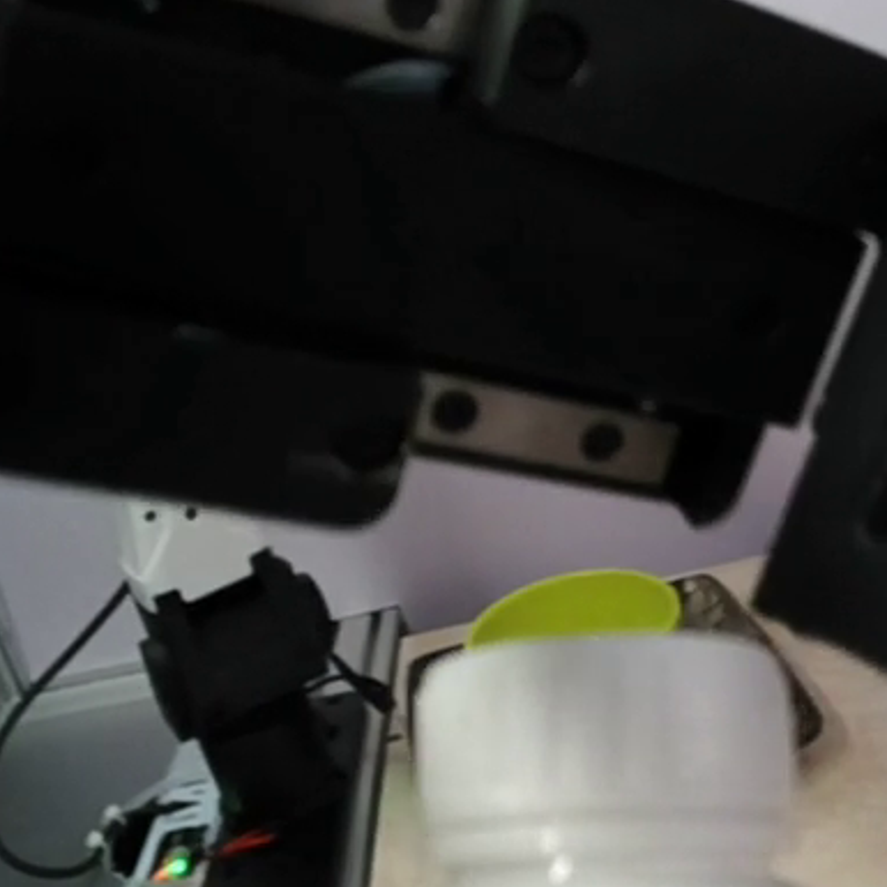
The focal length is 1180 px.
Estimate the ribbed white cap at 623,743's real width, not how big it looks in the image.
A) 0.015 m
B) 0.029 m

A)

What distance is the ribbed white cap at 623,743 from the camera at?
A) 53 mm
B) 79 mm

B)

